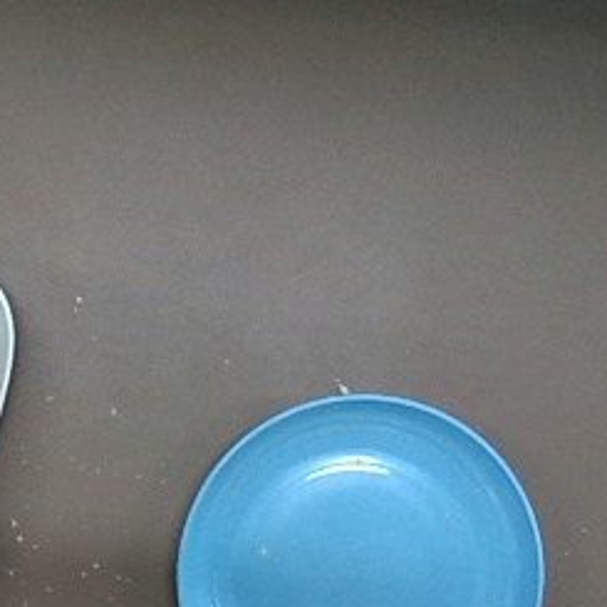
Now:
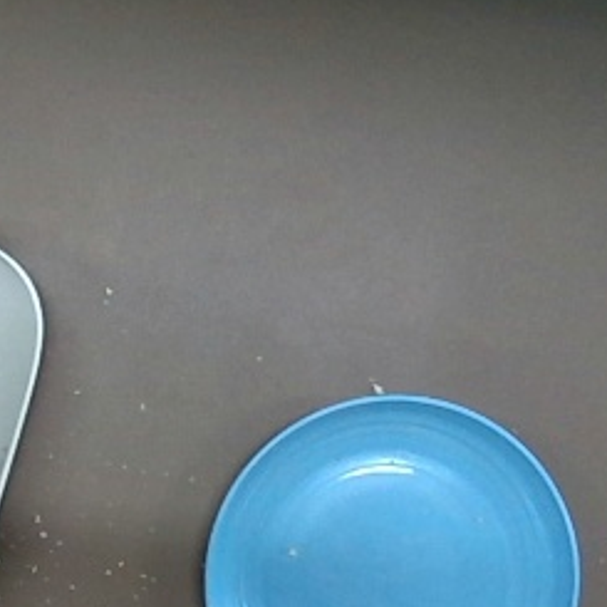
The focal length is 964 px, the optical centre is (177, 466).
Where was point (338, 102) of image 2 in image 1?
[298, 111]
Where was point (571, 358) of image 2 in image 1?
[531, 355]
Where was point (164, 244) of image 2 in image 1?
[132, 252]
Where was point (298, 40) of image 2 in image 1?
[258, 52]
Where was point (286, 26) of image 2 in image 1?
[245, 38]
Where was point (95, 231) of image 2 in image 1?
[64, 241]
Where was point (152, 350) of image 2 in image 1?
[122, 356]
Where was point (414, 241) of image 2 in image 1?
[376, 244]
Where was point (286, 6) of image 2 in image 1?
[245, 19]
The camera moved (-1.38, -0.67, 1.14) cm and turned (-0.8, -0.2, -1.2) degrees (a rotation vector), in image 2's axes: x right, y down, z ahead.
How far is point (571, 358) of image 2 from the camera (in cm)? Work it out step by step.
Same point in image 1: (531, 355)
Lens distortion: small
Without the rotation = (531, 355) rotated by (0.8, 0.2, 1.2) degrees = (538, 349)
Disparity in x = 538 − 571 = -33 px
Pixels from centre = 538 − 177 = 361 px
Depth = (focal length × move right − pixels from centre × move ahead) / disparity = (964 × (-1.38) − 361 × 1.14) / (-33) = (-1330.32 − 411.54) / (-33) = -1741.86 / (-33) = 52.8 cm
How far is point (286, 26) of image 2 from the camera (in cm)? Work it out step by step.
Same point in image 1: (245, 38)
Lens distortion: small
Without the rotation = (245, 38) rotated by (0.8, 0.2, 1.2) degrees = (258, 23)
Disparity in x = 258 − 286 = -28 px
Pixels from centre = 258 − 177 = 81 px
Depth = (focal length × move right − pixels from centre × move ahead) / disparity = (964 × (-1.38) − 81 × 1.14) / (-28) = (-1330.32 − 92.34) / (-28) = -1422.66 / (-28) = 50.8 cm
